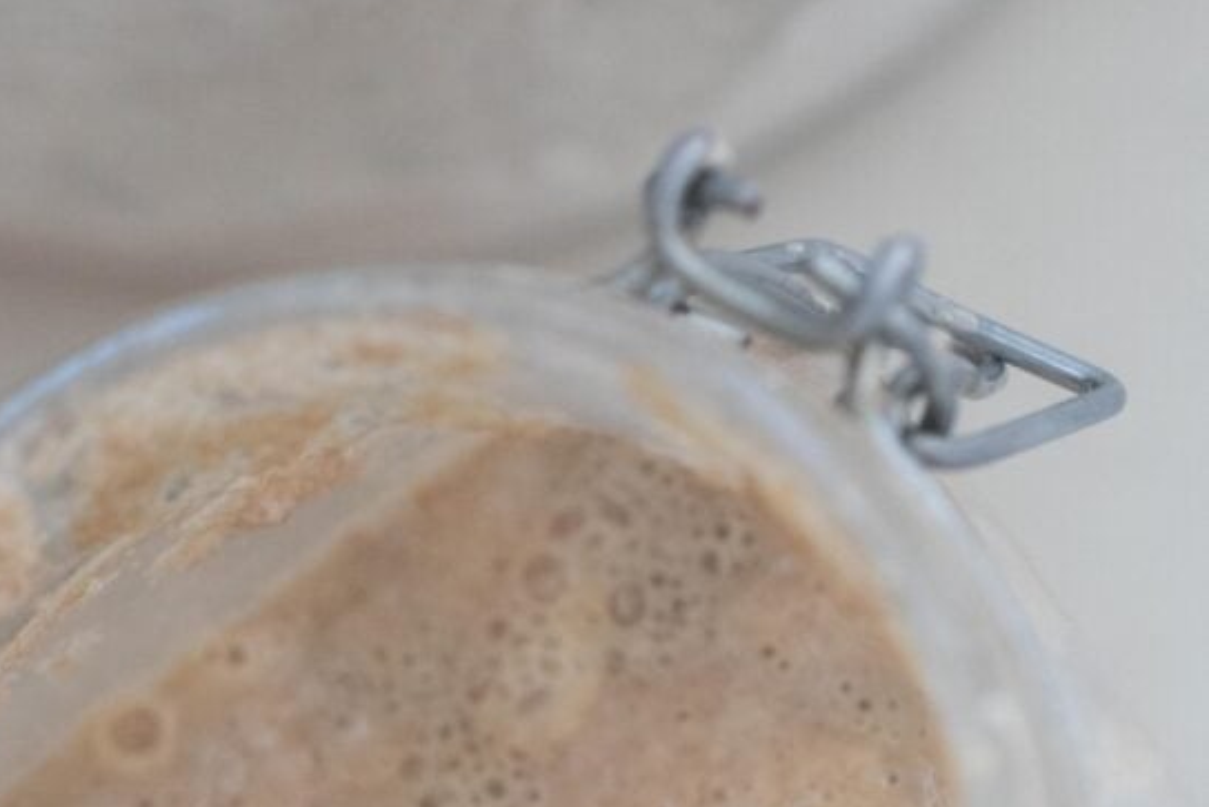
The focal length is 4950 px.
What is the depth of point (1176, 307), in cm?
48.1
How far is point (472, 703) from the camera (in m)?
0.406
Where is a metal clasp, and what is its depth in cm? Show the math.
Location: (858, 316)
Edges: (645, 205), (1096, 425)
Apparent size = √((1096 - 645)² + (425 - 205)²) = 502 px
Physical size ≈ 3.7 cm
Distance = focal length · physical size / apparent size = 4950 · 3.7 / 502 = 36.5 cm
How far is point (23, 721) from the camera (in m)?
0.407
